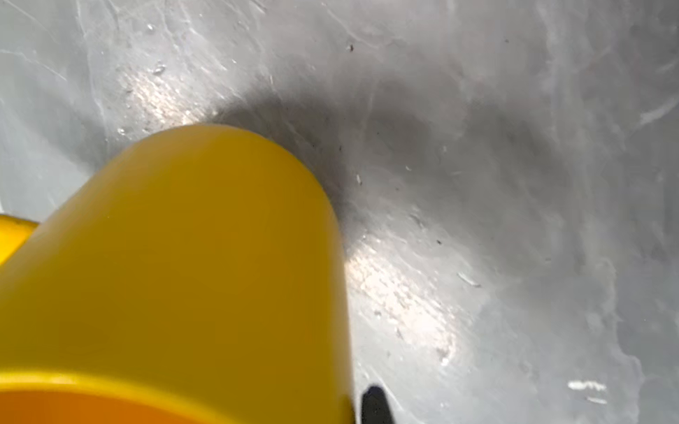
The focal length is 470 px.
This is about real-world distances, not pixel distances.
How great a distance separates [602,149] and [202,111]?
0.13 meters

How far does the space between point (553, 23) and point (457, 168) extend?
49 millimetres

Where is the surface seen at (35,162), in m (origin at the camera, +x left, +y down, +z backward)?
(0.110, -0.017, -0.167)

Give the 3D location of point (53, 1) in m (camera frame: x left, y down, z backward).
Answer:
(0.096, -0.067, -0.148)

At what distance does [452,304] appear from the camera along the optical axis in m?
0.17

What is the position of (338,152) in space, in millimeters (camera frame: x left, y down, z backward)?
(0, -19, -155)

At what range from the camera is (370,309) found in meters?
0.17

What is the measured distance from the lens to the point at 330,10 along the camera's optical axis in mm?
141

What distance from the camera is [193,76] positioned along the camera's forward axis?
151mm

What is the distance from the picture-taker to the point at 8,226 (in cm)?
12.0

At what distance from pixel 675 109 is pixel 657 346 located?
7.3 centimetres

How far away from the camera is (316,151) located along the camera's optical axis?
155 mm

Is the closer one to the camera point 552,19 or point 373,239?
point 552,19

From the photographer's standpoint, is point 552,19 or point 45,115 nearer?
point 552,19

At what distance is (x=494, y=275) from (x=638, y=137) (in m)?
0.06

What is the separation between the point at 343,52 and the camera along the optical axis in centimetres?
14.5

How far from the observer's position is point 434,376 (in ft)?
0.58

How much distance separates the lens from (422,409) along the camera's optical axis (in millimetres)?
180

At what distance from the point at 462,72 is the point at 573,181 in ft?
0.15

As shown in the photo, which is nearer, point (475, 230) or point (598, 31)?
point (598, 31)

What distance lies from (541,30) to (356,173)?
0.227 feet
